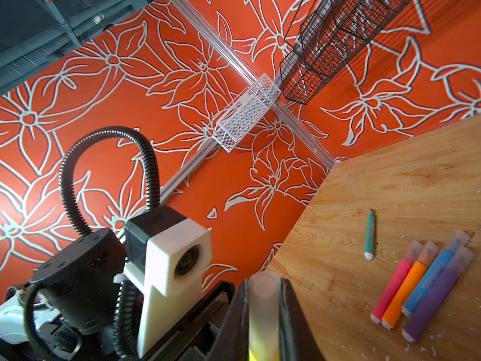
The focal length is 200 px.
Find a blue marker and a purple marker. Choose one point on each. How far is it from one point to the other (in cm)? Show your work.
Blue marker: pixel (461, 238), depth ≈ 27.9 cm
Purple marker: pixel (414, 327), depth ≈ 24.9 cm
Gap across the image ≈ 12.7 cm
Depth gap = 27.9 - 24.9 = 3.0 cm
Total distance = √(gap across the image² + depth gap²) = √(12.7² + 3.0²) = 13.0 cm
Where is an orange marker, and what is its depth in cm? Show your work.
Pixel: (390, 317)
Opposite edges: (385, 327), (433, 243)
Span in pixels = √((433 - 385)² + (327 - 243)²) = 97 px
Real span ≈ 13.4 cm
Depth = focal length · real span / span in pixels = 200 · 13.4 / 97 = 27.6 cm
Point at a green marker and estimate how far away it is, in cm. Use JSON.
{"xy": [368, 253], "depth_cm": 38.1}
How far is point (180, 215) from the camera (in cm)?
13.6
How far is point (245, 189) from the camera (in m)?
0.77
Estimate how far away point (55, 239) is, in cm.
57.6
